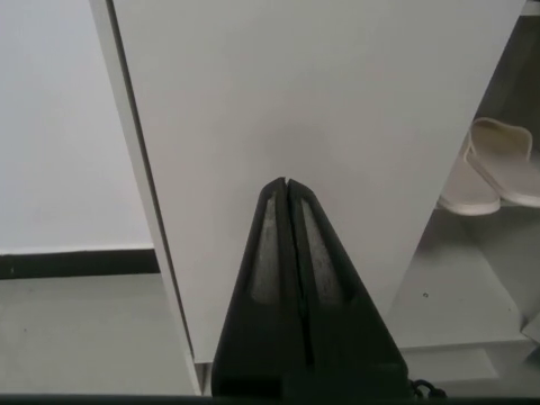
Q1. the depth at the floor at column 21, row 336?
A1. 28.8 inches

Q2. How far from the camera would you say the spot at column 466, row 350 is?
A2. 28.5 inches

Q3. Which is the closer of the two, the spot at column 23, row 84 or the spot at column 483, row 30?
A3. The spot at column 483, row 30

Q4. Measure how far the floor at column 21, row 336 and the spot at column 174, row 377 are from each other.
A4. 13.2 inches

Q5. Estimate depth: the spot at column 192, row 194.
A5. 13.1 inches

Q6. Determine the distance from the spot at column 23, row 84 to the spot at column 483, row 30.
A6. 24.1 inches

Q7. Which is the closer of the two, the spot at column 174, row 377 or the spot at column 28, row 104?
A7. The spot at column 28, row 104

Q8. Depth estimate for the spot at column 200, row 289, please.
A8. 16.8 inches

